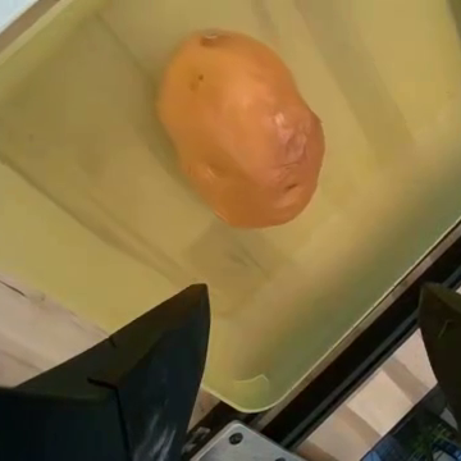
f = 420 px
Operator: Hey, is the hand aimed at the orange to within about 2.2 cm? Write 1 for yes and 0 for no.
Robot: 0
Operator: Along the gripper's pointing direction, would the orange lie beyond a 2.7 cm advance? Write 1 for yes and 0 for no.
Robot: 1
